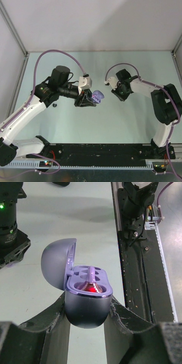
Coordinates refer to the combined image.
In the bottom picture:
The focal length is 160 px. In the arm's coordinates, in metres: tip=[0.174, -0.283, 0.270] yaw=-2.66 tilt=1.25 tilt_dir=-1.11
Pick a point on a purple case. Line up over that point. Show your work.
Purple case: pixel (86, 295)
Going straight down, the gripper lands at: (88, 294)
Gap right in the image ~ -0.006 m
Gap up in the image ~ -0.017 m
Image right, in the arm's axes = (cos(yaw), sin(yaw)) = (cos(-2.66), sin(-2.66)) = (-0.886, -0.463)
Image up, in the arm's axes = (-sin(yaw), cos(yaw)) = (0.463, -0.886)
Move = gap right * image right + gap up * image up = -0.006 * (-0.886, -0.463) + (-0.017) * (0.463, -0.886) = (-0.003, 0.018) m
Target = tip + move = (0.174, -0.283) + (-0.003, 0.018) = (0.171, -0.265) m
Distance to move = sqrt((-0.003)**2 + 0.018**2) = 0.018 m
Lined up before the move (within 0.02 m)? 0.018 < 0.02, so yes
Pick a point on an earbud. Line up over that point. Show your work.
Earbud: pixel (90, 284)
Going straight down, the gripper lands at: (88, 294)
Gap right in the image ~ -0.003 m
Gap up in the image ~ -0.010 m (measured in the arm's xy plane; from this camera angle, the point appears above the landing spot)
Image right, in the arm's axes = (cos(yaw), sin(yaw)) = (cos(-2.66), sin(-2.66)) = (-0.886, -0.463)
Image up, in the arm's axes = (-sin(yaw), cos(yaw)) = (0.463, -0.886)
Move = gap right * image right + gap up * image up = -0.003 * (-0.886, -0.463) + (-0.010) * (0.463, -0.886) = (-0.002, 0.010) m
Target = tip + move = (0.174, -0.283) + (-0.002, 0.010) = (0.172, -0.273) m
Distance to move = sqrt((-0.002)**2 + 0.010**2) = 0.010 m
Lined up before the move (within 0.02 m)? 0.010 < 0.02, so yes
